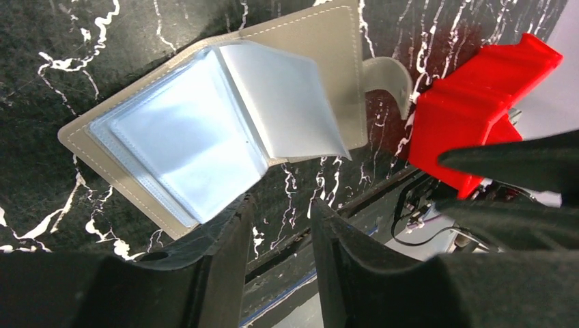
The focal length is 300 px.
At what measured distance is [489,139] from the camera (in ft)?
1.283

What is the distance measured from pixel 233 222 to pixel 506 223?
4.77 inches

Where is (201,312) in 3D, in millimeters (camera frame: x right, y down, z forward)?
(-18, 31, 62)

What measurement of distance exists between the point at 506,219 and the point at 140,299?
0.481 feet

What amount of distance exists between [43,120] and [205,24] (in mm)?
86

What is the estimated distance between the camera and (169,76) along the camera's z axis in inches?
5.55

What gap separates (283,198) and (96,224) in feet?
0.469

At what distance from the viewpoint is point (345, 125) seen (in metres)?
0.197

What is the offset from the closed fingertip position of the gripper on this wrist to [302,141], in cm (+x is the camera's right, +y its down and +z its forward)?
(1.4, -3.4, 3.6)

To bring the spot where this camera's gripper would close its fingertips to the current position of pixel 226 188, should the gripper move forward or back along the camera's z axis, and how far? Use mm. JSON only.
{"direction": "forward", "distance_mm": 48}

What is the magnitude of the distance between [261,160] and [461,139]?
217 millimetres

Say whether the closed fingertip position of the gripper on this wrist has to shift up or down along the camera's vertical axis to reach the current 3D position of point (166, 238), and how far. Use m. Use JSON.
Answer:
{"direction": "down", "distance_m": 0.031}

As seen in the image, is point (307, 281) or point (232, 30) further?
point (307, 281)

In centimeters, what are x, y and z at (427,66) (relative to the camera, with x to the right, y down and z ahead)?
(14.7, -10.3, 30.1)

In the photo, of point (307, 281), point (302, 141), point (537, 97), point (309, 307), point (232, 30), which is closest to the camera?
point (232, 30)

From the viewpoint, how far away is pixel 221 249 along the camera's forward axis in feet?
0.270

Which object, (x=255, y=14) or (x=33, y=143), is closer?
(x=33, y=143)

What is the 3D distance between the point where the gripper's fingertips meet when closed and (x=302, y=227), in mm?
166

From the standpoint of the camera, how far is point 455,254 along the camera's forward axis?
0.113 feet

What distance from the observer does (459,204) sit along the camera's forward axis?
5.50 inches

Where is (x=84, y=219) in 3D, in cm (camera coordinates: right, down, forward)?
(-11.0, 2.9, 16.0)

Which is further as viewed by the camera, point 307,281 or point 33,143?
point 307,281

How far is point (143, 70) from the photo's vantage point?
0.142 meters

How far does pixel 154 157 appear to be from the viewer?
156mm

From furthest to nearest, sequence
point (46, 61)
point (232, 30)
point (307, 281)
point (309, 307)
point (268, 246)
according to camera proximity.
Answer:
point (309, 307) > point (307, 281) > point (268, 246) > point (232, 30) > point (46, 61)

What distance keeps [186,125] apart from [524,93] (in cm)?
31.6

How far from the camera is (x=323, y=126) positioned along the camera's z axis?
167mm
